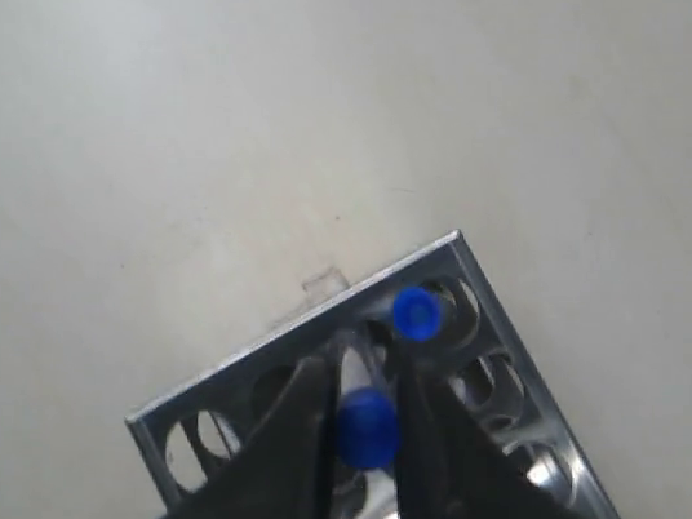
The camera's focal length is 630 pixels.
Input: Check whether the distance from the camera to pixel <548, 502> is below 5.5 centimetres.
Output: no
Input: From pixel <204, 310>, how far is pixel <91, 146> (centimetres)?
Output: around 8.3 centimetres
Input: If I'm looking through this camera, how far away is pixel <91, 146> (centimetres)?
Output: around 26.8 centimetres
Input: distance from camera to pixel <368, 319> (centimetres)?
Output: around 17.6 centimetres
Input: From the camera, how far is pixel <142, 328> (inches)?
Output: around 10.3 inches
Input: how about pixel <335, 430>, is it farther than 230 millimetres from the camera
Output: no
